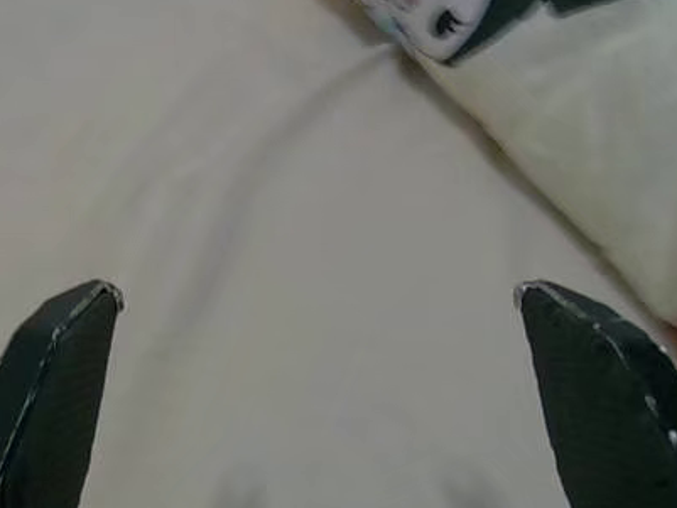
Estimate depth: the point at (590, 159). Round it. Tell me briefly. The z-distance from the camera to the point at (590, 159) is 12 inches.
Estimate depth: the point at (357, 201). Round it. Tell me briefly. The z-distance from the camera to the point at (357, 201) is 14 inches.
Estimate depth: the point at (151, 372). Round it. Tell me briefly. The z-distance from the camera to the point at (151, 372) is 11 inches.
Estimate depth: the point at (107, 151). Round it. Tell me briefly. The z-distance from the camera to the point at (107, 151) is 15 inches.
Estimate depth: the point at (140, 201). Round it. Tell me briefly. The z-distance from the camera to the point at (140, 201) is 14 inches.
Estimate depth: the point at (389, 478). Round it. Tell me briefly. The z-distance from the camera to the point at (389, 478) is 10 inches.
